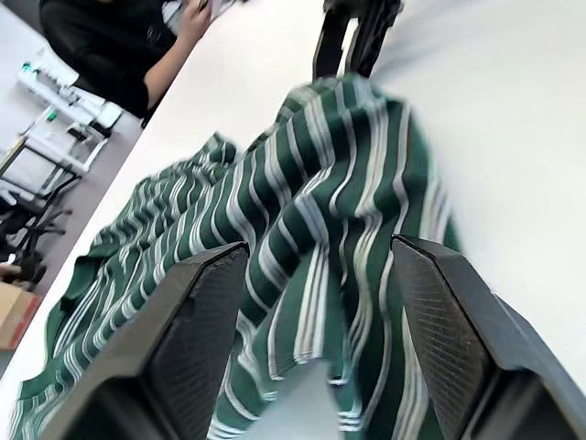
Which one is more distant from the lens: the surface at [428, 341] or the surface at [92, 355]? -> the surface at [92, 355]
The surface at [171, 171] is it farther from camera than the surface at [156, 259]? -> yes
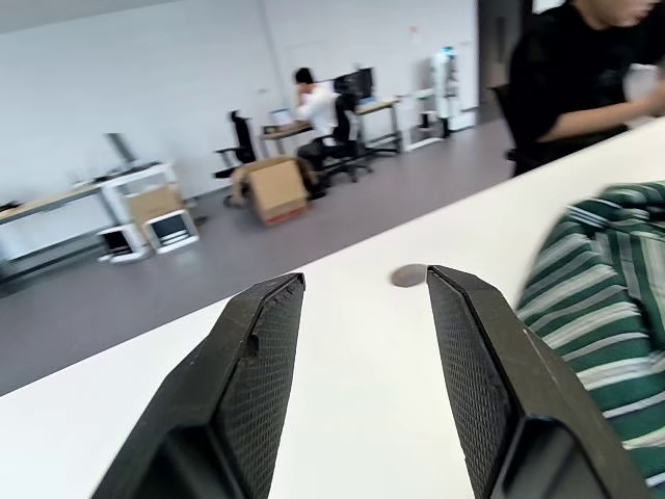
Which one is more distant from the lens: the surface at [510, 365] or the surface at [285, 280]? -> the surface at [285, 280]
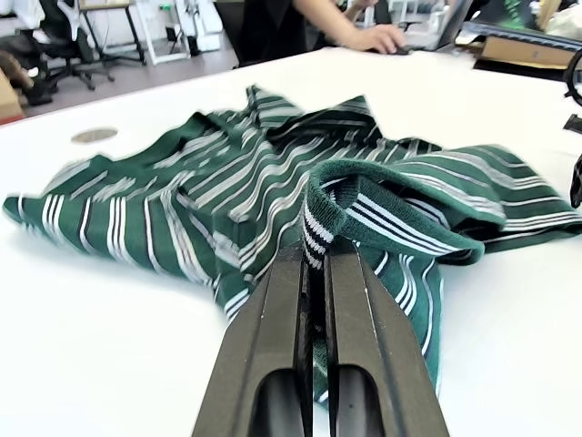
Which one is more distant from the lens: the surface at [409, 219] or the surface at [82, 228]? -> the surface at [82, 228]
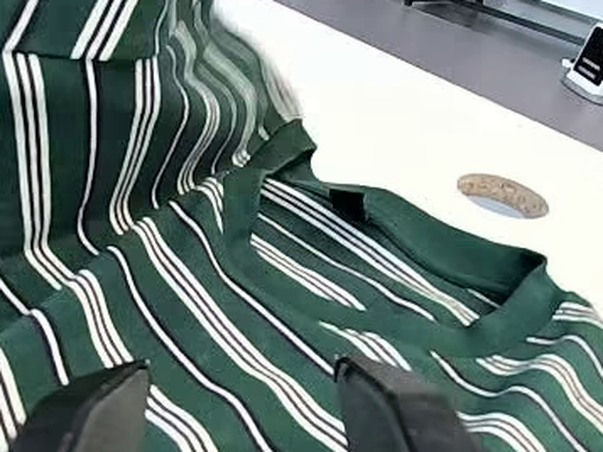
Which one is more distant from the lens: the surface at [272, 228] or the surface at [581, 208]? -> the surface at [581, 208]
